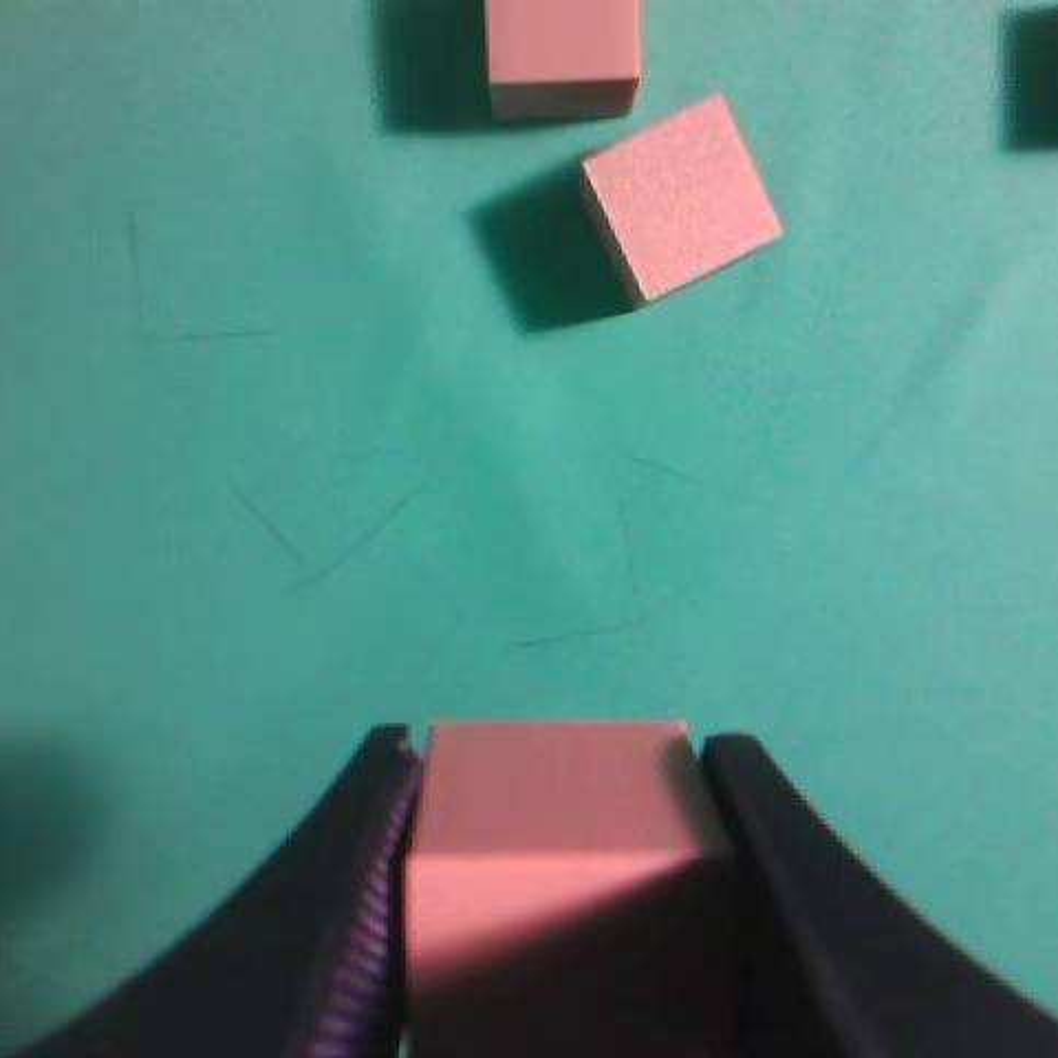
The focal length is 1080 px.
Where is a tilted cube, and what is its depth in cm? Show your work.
Pixel: (684, 197)
Endpoints: (644, 131), (714, 271)
Size in pixels = √((714 − 644)² + (271 − 131)²) = 157 px
Real size ≈ 3.0 cm
Depth = focal length × real size / size in pixels = 1080 × 3.0 / 157 = 20.6 cm
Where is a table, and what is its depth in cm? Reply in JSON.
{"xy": [124, 554], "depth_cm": 24.1}
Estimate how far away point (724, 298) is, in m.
0.24
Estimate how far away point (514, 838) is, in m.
0.10
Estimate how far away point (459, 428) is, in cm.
24.1
